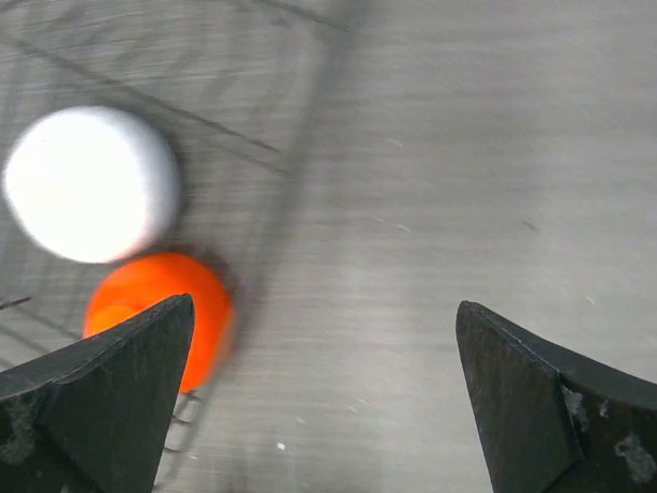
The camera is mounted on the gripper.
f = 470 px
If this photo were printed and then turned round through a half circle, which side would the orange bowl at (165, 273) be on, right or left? right
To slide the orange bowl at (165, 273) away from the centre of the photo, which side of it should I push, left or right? right
